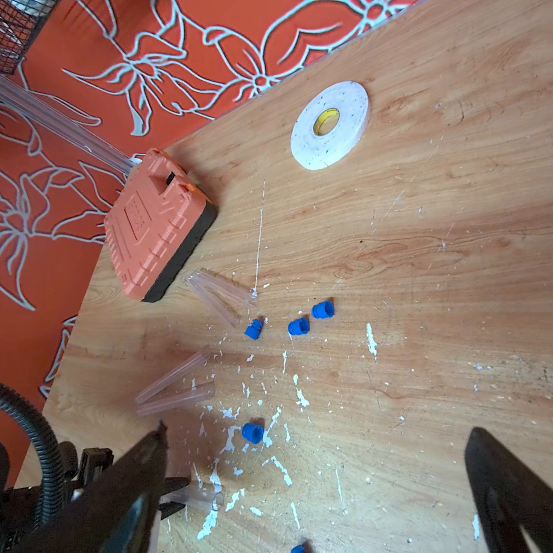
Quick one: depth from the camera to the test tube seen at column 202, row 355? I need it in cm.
40.2 cm.
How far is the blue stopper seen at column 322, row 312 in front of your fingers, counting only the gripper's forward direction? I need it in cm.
20.1 cm.
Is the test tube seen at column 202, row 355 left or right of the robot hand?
Left.
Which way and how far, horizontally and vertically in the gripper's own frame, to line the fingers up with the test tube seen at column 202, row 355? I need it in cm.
Left 15.2 cm, then down 18.5 cm.
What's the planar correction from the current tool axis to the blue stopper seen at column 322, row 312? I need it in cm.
Right 0.3 cm, then down 8.9 cm.
